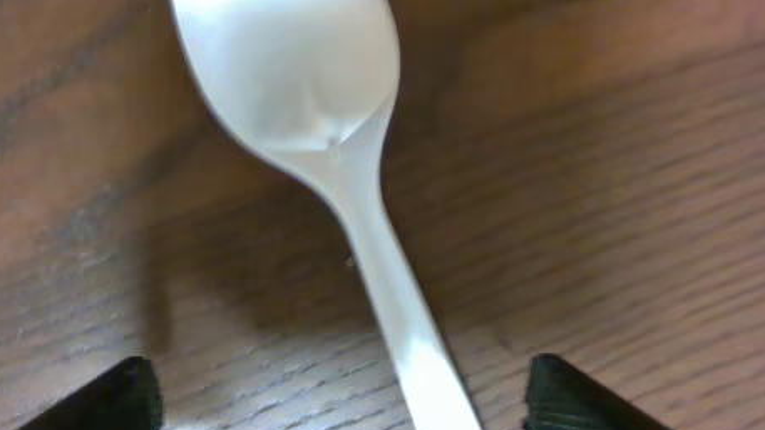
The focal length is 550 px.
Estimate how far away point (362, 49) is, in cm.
9.9
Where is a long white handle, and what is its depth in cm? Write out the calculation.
Pixel: (441, 407)
Endpoints: (394, 360), (440, 341)
Apparent span = √((440 - 394)² + (360 - 341)²) = 50 px
Physical span ≈ 1.0 cm
Depth = focal length · physical span / apparent span = 550 · 1.0 / 50 = 11.0 cm
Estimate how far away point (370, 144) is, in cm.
10.2
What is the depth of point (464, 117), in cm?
10.4
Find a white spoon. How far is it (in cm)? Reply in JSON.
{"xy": [288, 32], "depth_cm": 9.8}
